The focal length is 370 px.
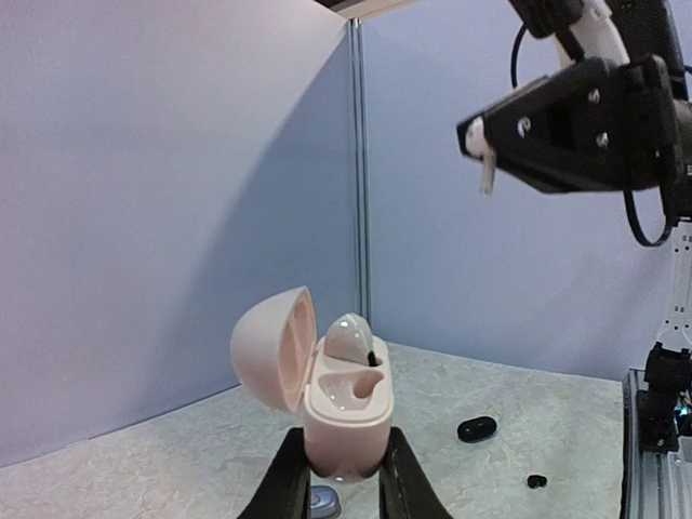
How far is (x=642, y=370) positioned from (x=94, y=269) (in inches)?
43.02

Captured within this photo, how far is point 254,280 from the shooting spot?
770mm

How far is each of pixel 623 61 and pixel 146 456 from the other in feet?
2.249

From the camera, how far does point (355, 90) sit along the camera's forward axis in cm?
99.5

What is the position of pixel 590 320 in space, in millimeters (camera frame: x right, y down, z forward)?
(545, 146, 676)

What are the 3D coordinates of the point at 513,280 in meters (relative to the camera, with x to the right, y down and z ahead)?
(0.395, 0.061, 0.793)

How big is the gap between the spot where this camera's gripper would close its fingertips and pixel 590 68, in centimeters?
18.2

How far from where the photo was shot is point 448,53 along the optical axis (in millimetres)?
816

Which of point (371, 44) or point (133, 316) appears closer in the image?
point (133, 316)

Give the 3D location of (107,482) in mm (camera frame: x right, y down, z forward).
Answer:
(-329, 319, 372)

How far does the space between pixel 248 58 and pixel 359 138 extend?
0.409 meters

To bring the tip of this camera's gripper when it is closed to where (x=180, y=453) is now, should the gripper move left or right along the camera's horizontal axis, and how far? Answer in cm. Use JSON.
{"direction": "left", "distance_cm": 25.0}

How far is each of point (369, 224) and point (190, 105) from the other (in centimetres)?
59.4

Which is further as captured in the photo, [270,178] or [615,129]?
[270,178]

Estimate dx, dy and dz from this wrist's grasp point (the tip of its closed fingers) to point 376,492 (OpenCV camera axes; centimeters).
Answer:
(4.3, 25.2, 31.0)

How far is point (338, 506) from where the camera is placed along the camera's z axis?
367mm

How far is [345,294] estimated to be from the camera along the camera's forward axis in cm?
101.9

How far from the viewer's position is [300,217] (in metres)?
0.868

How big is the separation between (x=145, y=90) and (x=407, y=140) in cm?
64.8

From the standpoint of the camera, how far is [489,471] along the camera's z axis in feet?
1.368

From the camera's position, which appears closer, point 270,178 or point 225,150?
point 225,150

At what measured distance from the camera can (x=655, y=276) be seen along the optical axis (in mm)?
572

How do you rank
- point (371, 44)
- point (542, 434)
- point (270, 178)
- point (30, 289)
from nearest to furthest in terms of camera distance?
point (30, 289)
point (542, 434)
point (270, 178)
point (371, 44)

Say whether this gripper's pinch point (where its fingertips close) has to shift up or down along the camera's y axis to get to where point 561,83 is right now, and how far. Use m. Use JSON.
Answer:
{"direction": "up", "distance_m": 0.128}

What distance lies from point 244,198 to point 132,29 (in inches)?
16.13

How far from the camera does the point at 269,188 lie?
79.0 cm

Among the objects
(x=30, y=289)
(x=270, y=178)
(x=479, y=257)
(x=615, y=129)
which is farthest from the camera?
(x=479, y=257)
